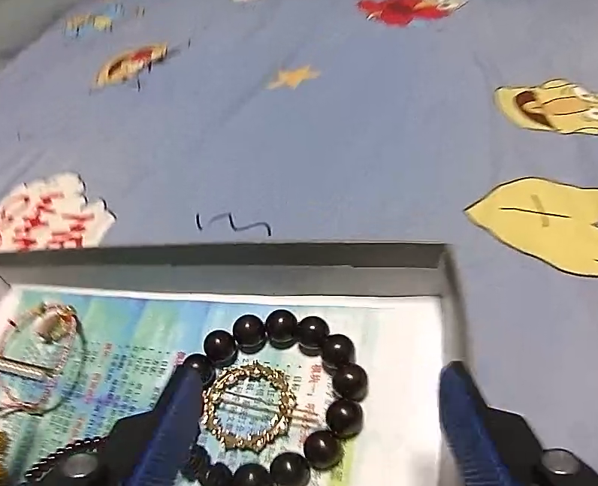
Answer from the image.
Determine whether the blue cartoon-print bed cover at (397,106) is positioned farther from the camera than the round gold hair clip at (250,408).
Yes
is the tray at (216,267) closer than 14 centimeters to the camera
No
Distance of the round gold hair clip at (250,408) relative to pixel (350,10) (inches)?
The distance is about 19.3 inches.
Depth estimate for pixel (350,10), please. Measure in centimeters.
Looks like 51.5 centimeters.
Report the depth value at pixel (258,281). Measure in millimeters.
About 217 millimeters from the camera.
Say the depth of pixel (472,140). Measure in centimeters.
The camera is 28.7 centimeters from pixel (472,140).
